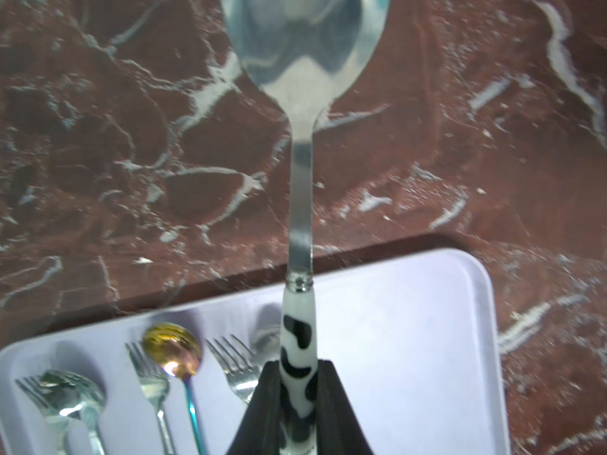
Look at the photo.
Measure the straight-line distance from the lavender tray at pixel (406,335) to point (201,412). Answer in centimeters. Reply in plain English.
Straight line: 17.6 centimetres.

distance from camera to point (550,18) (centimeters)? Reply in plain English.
I'd say 18.9 centimetres.

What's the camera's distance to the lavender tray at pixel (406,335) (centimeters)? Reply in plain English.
That's 20.7 centimetres.

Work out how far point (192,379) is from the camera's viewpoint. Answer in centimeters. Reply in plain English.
Looks like 20.2 centimetres.

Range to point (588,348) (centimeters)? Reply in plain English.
Depth: 21.9 centimetres.

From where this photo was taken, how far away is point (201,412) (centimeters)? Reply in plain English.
20.5 centimetres, roughly.

